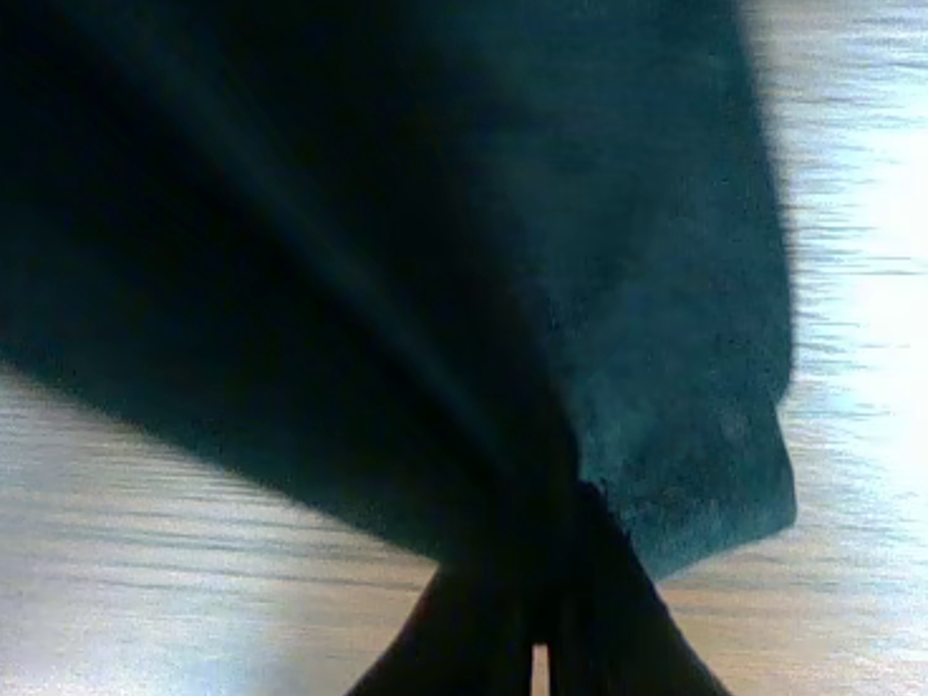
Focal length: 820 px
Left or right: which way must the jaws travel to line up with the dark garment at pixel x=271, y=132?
Left!

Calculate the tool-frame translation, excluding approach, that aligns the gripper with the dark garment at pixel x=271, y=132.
Left by 2.9 cm; up by 5.1 cm

